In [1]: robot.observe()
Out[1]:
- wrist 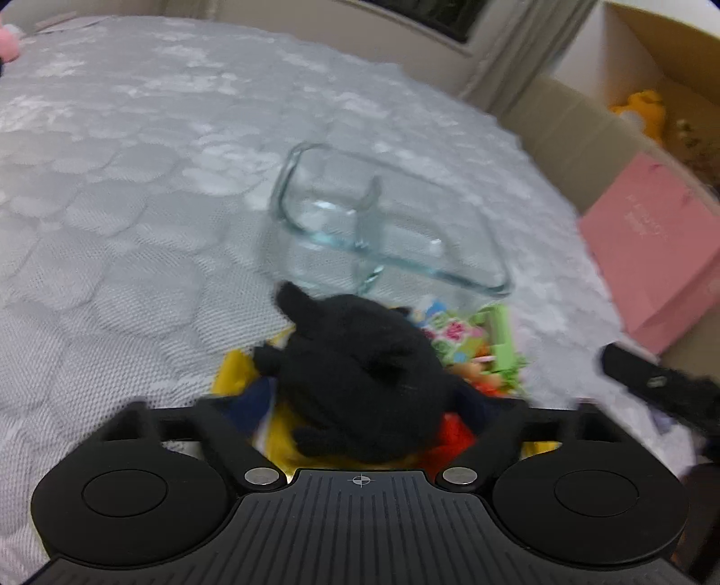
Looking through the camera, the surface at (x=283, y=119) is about 40.4 centimetres away.
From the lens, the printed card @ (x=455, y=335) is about 20.6 centimetres away.
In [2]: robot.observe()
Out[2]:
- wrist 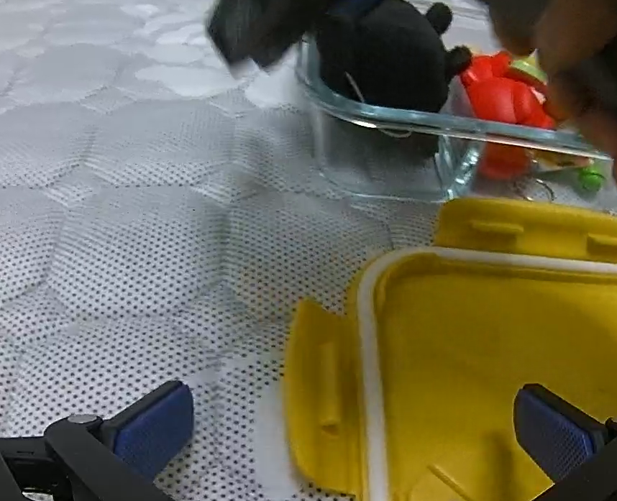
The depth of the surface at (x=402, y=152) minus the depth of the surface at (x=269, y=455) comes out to 10.5 centimetres.
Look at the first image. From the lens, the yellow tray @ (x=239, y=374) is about 16.3 centimetres away.
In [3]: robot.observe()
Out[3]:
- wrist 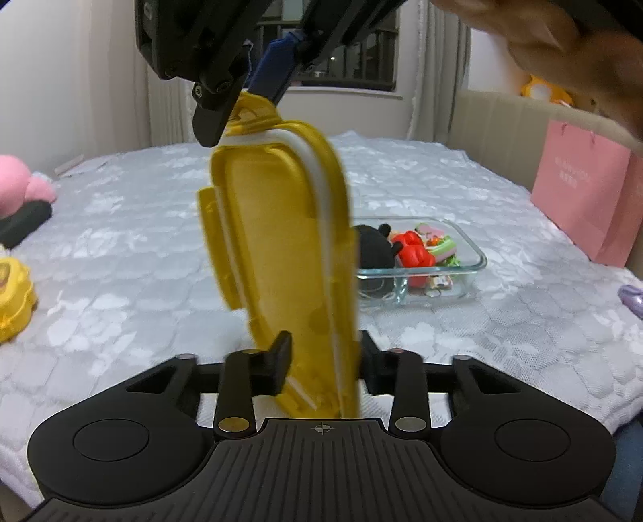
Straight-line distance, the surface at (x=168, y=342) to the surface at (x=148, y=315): 5.7 centimetres.
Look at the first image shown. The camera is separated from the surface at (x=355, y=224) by 30.6 centimetres.
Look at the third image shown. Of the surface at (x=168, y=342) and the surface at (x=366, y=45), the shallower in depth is the surface at (x=168, y=342).
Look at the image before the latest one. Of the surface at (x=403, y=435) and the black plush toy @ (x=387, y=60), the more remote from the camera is the black plush toy @ (x=387, y=60).
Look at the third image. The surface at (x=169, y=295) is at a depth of 33.9 centimetres.
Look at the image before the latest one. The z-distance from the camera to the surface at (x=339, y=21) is 22.1 centimetres.
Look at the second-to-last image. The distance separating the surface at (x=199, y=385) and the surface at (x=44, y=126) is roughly 17.6 centimetres.
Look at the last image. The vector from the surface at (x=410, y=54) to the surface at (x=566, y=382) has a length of 233.6 centimetres.
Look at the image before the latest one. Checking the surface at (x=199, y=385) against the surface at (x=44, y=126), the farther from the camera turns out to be the surface at (x=44, y=126).
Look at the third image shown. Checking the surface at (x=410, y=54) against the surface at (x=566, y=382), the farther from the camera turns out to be the surface at (x=410, y=54).
